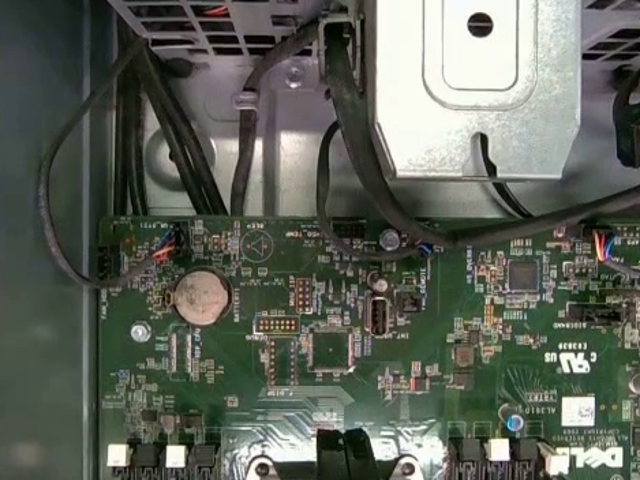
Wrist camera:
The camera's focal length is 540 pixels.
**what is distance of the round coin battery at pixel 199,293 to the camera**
199 millimetres

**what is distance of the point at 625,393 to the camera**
212 millimetres

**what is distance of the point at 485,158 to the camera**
125 millimetres

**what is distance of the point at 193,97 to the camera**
219 millimetres

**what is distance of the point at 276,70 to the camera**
213 millimetres

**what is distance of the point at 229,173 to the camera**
220 millimetres

